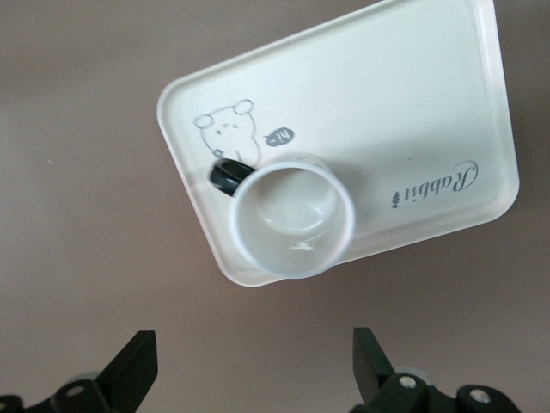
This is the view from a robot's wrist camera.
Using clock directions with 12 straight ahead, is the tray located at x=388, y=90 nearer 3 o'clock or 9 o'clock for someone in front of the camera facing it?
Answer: 9 o'clock
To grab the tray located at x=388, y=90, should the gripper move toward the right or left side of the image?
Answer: right
